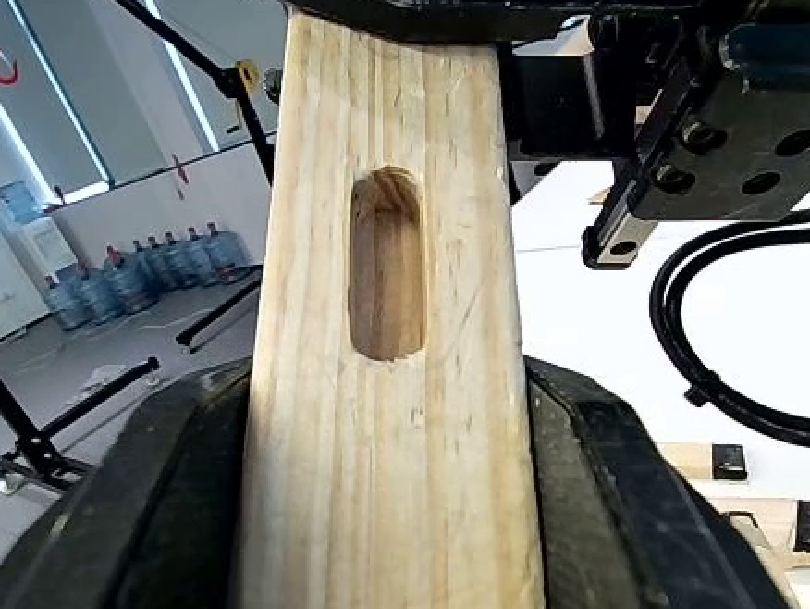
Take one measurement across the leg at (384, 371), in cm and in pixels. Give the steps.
Actual size ≈ 3.8 cm
Edges: (254, 371), (522, 371)
Size in pixels = 522 − 254 = 268 px
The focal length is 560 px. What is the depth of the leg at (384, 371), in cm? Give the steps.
Depth = focal length × actual size / size in pixels = 560 × 3.8 / 268 = 7.9 cm
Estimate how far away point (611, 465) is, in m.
0.062
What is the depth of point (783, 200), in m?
0.103
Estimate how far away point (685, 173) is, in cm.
9.9
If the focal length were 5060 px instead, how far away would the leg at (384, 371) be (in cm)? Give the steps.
Depth = focal length × actual size / size in pixels = 5060 × 3.8 / 268 = 71.7 cm
